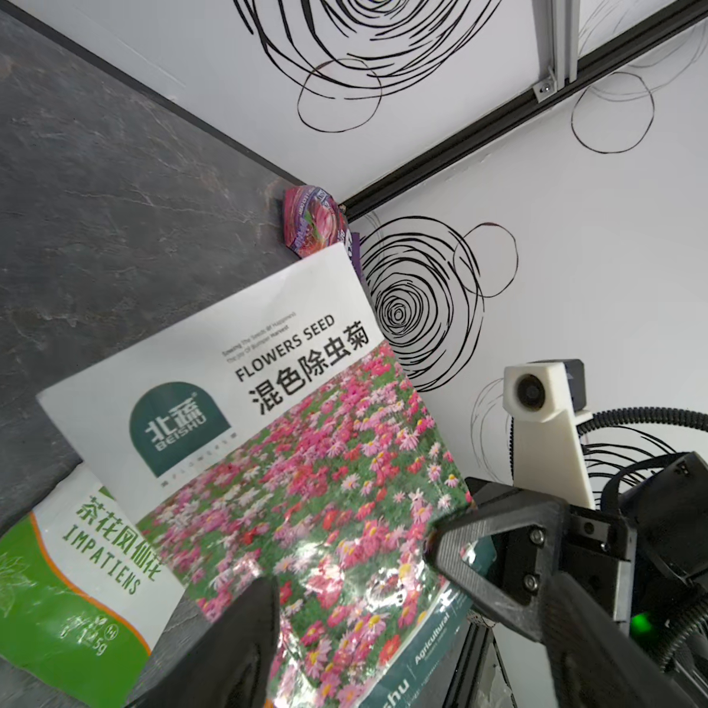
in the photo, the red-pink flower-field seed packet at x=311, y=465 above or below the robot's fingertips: above
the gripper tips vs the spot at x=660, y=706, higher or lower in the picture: higher
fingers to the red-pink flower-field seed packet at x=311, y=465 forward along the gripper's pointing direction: 5.4 cm
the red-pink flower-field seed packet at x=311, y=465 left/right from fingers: 3.7 cm to the left
